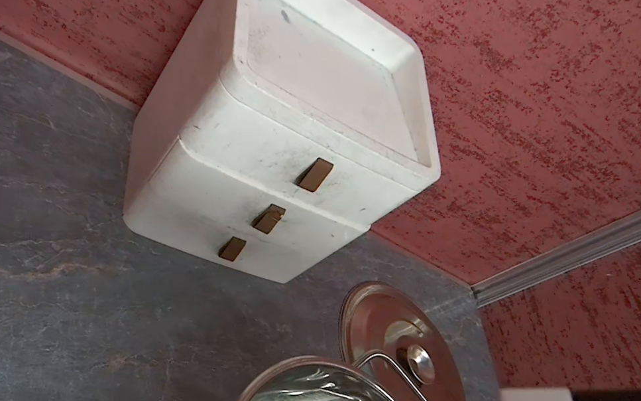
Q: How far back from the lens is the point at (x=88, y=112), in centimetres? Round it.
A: 55 cm.
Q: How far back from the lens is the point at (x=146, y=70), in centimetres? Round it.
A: 61 cm.
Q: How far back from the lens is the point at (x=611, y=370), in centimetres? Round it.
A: 88 cm.
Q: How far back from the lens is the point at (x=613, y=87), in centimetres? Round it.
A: 73 cm.
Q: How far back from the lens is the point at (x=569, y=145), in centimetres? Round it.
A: 80 cm.
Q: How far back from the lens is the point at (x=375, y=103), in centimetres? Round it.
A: 55 cm.
